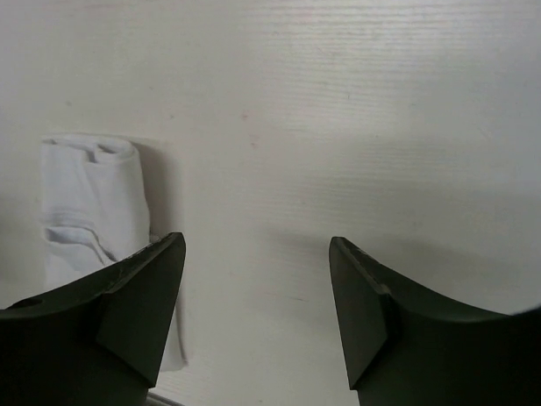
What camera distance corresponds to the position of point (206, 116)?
268 millimetres

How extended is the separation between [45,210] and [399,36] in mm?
326

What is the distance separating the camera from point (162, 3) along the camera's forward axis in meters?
0.26

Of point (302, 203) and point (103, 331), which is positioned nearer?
point (103, 331)

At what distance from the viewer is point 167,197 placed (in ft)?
0.99

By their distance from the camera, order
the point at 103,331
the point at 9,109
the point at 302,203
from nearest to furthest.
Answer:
the point at 103,331
the point at 302,203
the point at 9,109

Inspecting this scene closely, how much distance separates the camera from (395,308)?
0.07 metres

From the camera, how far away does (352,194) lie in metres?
0.24

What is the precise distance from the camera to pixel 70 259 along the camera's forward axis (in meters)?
0.33

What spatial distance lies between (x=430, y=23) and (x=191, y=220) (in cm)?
22.3

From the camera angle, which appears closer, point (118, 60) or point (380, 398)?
point (380, 398)

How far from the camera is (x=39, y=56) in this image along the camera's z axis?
321 mm

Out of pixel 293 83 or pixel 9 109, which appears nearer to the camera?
pixel 293 83

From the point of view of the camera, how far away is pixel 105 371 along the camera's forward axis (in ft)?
0.26

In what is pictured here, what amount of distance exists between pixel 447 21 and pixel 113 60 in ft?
0.83

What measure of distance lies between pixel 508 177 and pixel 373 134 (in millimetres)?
83

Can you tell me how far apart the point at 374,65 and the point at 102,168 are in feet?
0.68

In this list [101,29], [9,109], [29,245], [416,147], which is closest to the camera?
[416,147]

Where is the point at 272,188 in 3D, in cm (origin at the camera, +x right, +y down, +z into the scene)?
(0.1, -1.1, 26.1)

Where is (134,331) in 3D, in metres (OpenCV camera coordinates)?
(-0.038, 0.036, 0.096)

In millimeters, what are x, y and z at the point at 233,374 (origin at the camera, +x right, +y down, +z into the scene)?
(-35, 163, 322)

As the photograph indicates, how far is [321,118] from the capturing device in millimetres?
235

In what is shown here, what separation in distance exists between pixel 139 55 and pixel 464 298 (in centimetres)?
30.3
